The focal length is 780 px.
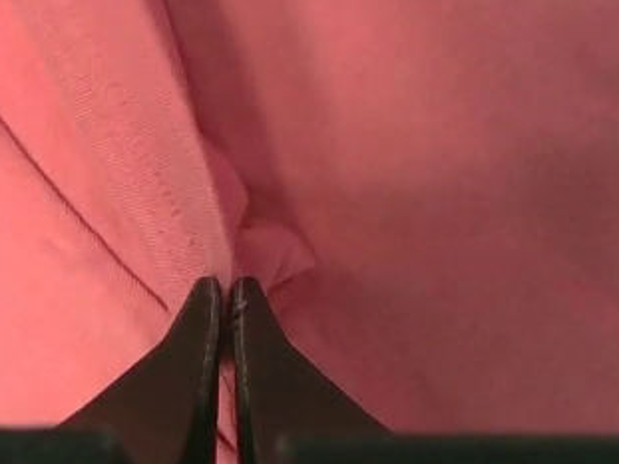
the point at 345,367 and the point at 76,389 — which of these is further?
the point at 76,389

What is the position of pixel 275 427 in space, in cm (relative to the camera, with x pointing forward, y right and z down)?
(8.0, -0.4, 2.0)

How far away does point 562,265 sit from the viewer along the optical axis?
0.486ft

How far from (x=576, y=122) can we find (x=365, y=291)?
0.169ft

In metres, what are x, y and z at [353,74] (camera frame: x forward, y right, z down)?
(0.166, 0.009, -0.033)

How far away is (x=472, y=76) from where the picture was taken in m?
0.16

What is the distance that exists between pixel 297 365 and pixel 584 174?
76 mm

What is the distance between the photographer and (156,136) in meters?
0.17

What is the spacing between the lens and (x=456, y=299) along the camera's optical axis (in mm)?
154

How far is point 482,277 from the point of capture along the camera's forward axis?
0.500 ft

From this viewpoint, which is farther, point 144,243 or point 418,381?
point 144,243

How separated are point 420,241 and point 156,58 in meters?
0.07

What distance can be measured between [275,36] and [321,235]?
4.6cm

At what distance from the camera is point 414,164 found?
6.32 inches

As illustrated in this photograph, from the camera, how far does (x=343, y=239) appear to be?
165mm

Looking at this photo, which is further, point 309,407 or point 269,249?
point 269,249

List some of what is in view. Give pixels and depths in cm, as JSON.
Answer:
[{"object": "fabric", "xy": [494, 106], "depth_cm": 15.5}]

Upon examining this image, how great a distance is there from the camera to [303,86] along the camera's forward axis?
170 mm
